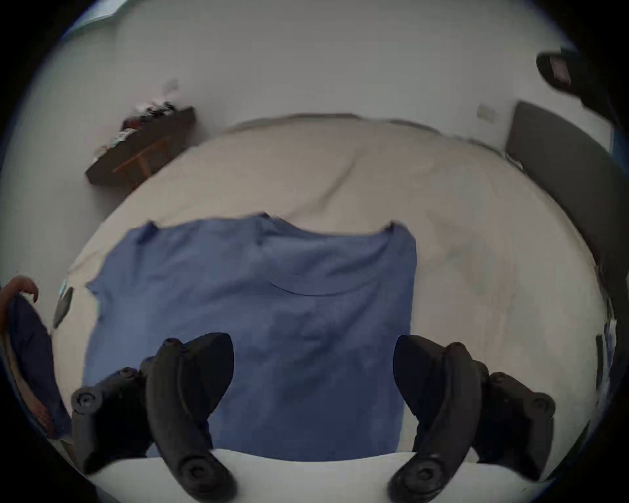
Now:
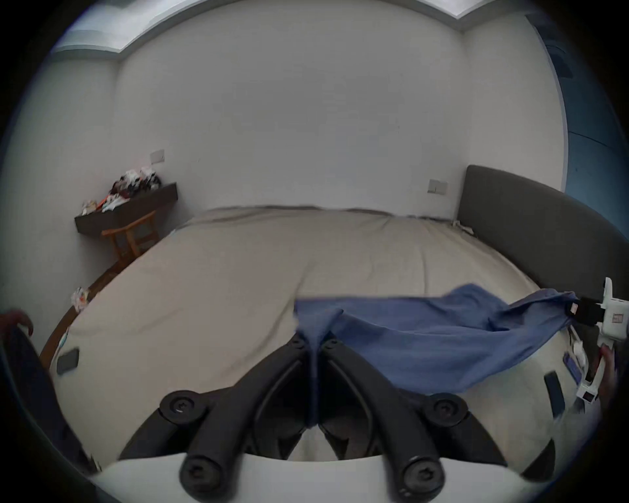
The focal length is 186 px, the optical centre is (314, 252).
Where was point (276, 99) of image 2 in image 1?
[302, 9]
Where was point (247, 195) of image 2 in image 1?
[274, 107]
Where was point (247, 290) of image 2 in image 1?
[283, 172]
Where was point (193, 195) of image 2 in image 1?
[211, 116]
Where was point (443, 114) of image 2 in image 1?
out of view
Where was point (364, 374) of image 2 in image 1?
on the gripper
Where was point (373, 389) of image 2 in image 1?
on the gripper
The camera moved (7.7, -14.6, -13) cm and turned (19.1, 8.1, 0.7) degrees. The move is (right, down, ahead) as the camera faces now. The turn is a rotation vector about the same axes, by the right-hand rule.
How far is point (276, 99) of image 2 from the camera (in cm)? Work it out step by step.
In image 1: (302, 9)
Lens distortion: too large to triangulate
Depth ≈ 87.6 cm
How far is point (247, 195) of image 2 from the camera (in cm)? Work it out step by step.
In image 1: (274, 107)
Lens distortion: too large to triangulate
Depth ≈ 119.3 cm
